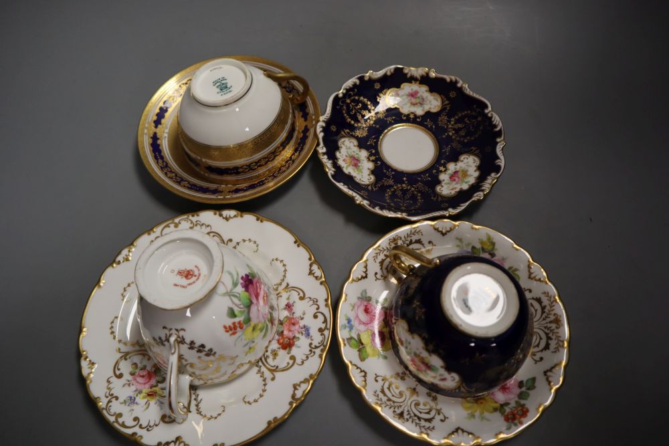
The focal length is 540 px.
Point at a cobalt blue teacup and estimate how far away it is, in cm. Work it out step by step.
Position in the image: (459, 322)
Endpoints: (396, 246), (506, 381)
Apparent size = √((506 − 396)² + (381 − 246)²) = 174 px
Physical size ≈ 9.8 cm
Depth = focal length × physical size ÷ apparent size = 540 × 9.8 ÷ 174 = 30.4 cm
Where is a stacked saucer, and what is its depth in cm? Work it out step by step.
Position in the image: (228, 130)
Endpoints: (140, 151), (318, 107)
Apparent size = √((318 − 140)² + (151 − 107)²) = 183 px
Physical size ≈ 13.8 cm
Depth = focal length × physical size ÷ apparent size = 540 × 13.8 ÷ 183 = 40.7 cm
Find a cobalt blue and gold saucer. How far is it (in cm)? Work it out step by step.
Position in the image: (410, 143)
Endpoints: (316, 127), (502, 158)
Apparent size = √((502 − 316)² + (158 − 127)²) = 189 px
Physical size ≈ 15.2 cm
Depth = focal length × physical size ÷ apparent size = 540 × 15.2 ÷ 189 = 43.4 cm
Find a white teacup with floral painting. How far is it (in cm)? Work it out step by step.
Position in the image: (201, 312)
Endpoints: (185, 418), (190, 229)
Apparent size = √((190 − 185)² + (418 − 229)²) = 189 px
Physical size ≈ 10.3 cm
Depth = focal length × physical size ÷ apparent size = 540 × 10.3 ÷ 189 = 29.4 cm
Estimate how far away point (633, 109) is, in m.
0.46
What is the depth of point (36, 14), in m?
0.55
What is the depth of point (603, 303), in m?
0.40
